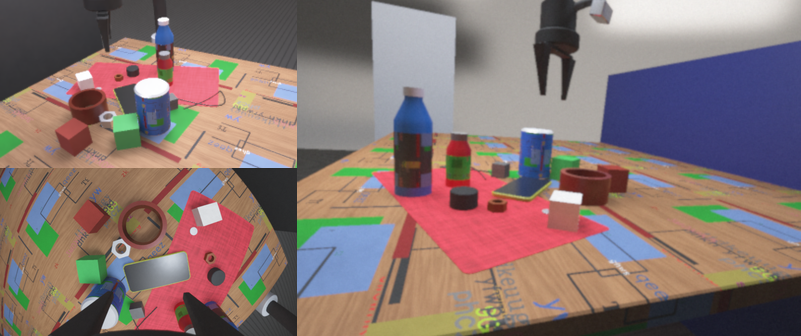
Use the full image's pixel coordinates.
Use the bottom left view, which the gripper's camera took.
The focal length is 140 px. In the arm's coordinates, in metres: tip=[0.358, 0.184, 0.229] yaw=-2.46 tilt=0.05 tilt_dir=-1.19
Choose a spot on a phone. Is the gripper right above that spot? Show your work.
Phone: pixel (157, 271)
Spot straight below the gripper: (147, 258)
Offset right in the picture ≈ 0.022 m
Offset up in the picture ≈ -0.030 m
Picture right, in the arm's axes = (cos(yaw), sin(yaw)) = (cos(-2.46), sin(-2.46)) = (-0.777, -0.630)
Picture up, in the arm's axes = (-sin(yaw), cos(yaw)) = (0.630, -0.777)
Move = offset right × picture right + offset up × picture up = 0.022 × (-0.777, -0.630) + (-0.030) × (0.630, -0.777) = (-0.036, 0.009) m
New position = tip + move = (0.358, 0.184) + (-0.036, 0.009) = (0.322, 0.193) m
Distance to move = √((-0.036)² + 0.009²) = 0.037 m
Lined up (within 0.02 m)? 0.037 ≥ 0.02, so no
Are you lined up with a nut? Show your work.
Nut: pixel (118, 252)
Spot straight below the gripper: (147, 258)
Offset right in the picture ≈ -0.063 m
Offset up in the picture ≈ 0.014 m
Picture right, in the arm's axes = (cos(yaw), sin(yaw)) = (cos(-2.46), sin(-2.46)) = (-0.777, -0.630)
Picture up, in the arm's axes = (-sin(yaw), cos(yaw)) = (0.630, -0.777)
Move = offset right × picture right + offset up × picture up = -0.063 × (-0.777, -0.630) + 0.014 × (0.630, -0.777) = (0.058, 0.029) m
New position = tip + move = (0.358, 0.184) + (0.058, 0.029) = (0.416, 0.213) m
Distance to move = √(0.058² + 0.029²) = 0.065 m
Lined up (within 0.02 m)? 0.065 ≥ 0.02, so no
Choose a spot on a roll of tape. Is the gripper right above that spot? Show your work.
Roll of tape: pixel (124, 218)
Spot straight below the gripper: (147, 258)
Offset right in the picture ≈ -0.046 m
Offset up in the picture ≈ 0.086 m
Picture right, in the arm's axes = (cos(yaw), sin(yaw)) = (cos(-2.46), sin(-2.46)) = (-0.777, -0.630)
Picture up, in the arm's axes = (-sin(yaw), cos(yaw)) = (0.630, -0.777)
Move = offset right × picture right + offset up × picture up = -0.046 × (-0.777, -0.630) + 0.086 × (0.630, -0.777) = (0.090, -0.038) m
New position = tip + move = (0.358, 0.184) + (0.090, -0.038) = (0.448, 0.146) m
Distance to move = √(0.090² + (-0.038)²) = 0.098 m
Lined up (within 0.02 m)? 0.098 ≥ 0.02, so no
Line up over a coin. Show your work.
Coin: pixel (193, 231)
Spot straight below the gripper: (147, 258)
Offset right in the picture ≈ 0.104 m
Offset up in the picture ≈ 0.063 m
Picture right, in the arm's axes = (cos(yaw), sin(yaw)) = (cos(-2.46), sin(-2.46)) = (-0.777, -0.630)
Picture up, in the arm's axes = (-sin(yaw), cos(yaw)) = (0.630, -0.777)
Move = offset right × picture right + offset up × picture up = 0.104 × (-0.777, -0.630) + 0.063 × (0.630, -0.777) = (-0.041, -0.114) m
New position = tip + move = (0.358, 0.184) + (-0.041, -0.114) = (0.317, 0.070) m
Distance to move = √((-0.041)² + (-0.114)²) = 0.121 m
Lined up before the move (within 0.02 m)? 0.121 ≥ 0.02, so no
